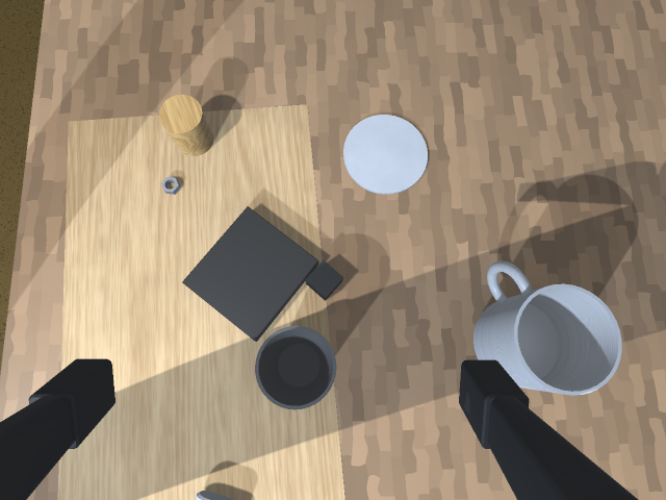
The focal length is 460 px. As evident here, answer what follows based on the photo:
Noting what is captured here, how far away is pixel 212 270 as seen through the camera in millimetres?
465

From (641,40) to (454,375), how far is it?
0.470 metres

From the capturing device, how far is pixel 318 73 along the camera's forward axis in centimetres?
54.2

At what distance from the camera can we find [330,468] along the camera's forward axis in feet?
1.467

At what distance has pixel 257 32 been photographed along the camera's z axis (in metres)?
0.551

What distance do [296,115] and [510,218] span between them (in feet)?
0.871

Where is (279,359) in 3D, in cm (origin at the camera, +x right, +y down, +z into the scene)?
(-5.4, 11.0, 46.4)

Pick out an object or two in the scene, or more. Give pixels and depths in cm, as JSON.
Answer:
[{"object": "nut", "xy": [168, 182], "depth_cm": 50.2}, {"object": "block", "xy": [324, 280], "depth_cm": 46.0}, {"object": "coaster", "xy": [385, 154], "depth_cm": 51.7}, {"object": "cylinder", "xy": [186, 125], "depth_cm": 46.2}, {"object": "mug", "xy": [548, 335], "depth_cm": 47.9}, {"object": "box", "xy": [251, 273], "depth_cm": 46.5}]

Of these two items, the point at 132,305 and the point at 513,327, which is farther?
the point at 132,305

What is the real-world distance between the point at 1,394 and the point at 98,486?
132 mm

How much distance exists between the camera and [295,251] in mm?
472

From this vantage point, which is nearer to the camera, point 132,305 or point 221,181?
point 132,305

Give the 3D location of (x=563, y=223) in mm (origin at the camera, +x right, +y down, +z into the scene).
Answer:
(254, -29, 511)

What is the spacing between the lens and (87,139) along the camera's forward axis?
0.513 metres

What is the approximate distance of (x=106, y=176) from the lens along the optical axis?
504mm

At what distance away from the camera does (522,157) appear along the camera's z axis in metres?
0.527

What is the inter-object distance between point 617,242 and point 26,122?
4.932 feet

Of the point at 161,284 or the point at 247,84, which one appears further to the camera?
the point at 247,84
